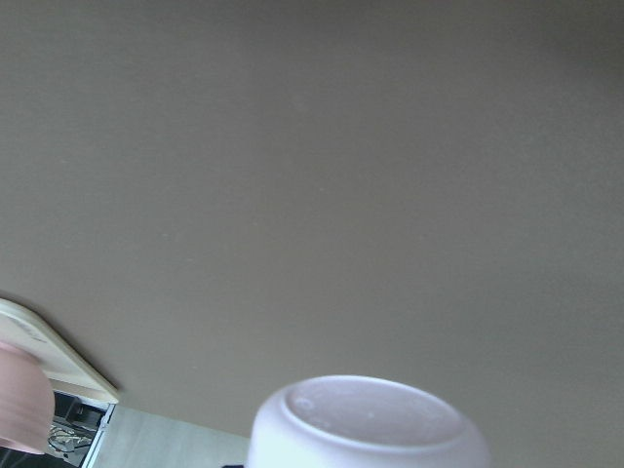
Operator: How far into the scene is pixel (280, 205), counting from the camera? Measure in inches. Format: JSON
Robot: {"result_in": 8.4}
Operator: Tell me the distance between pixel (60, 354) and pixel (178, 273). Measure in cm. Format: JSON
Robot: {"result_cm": 30.6}
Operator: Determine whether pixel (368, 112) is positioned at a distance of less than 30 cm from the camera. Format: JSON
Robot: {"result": true}
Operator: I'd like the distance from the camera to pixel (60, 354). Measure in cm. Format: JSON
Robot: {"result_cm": 50.4}
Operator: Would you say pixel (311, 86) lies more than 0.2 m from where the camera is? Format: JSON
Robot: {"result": false}
